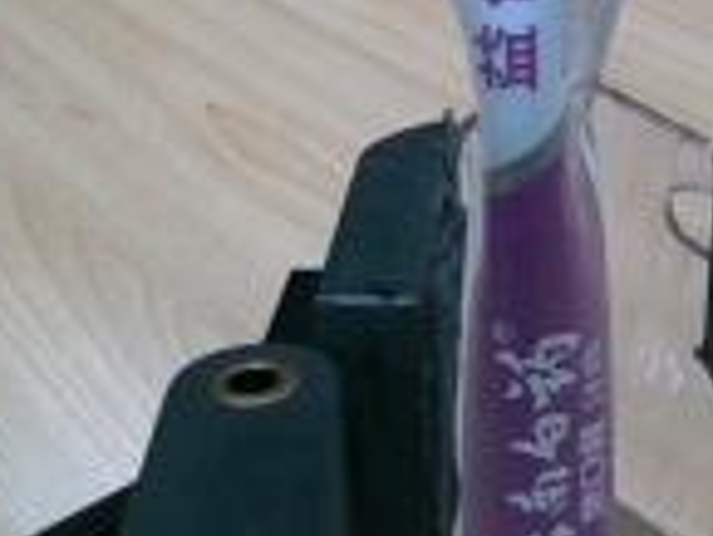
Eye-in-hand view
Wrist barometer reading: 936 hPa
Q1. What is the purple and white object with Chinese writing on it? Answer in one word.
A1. Tube

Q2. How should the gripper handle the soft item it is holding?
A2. Grip it gently but firmly, so it doesn't slip and its contents aren't squeezed out.

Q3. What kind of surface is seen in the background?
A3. It is a light surface with a wood-grain pattern.

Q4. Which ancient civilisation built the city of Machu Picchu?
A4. Machu Picchu was built by the Inca.

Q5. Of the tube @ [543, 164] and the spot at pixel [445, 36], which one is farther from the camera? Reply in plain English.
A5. the spot at pixel [445, 36]

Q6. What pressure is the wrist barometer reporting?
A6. The wrist barometer is reporting 936 hPa.

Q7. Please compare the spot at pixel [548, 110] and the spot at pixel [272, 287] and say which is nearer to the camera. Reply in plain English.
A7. I'd say the spot at pixel [548, 110].

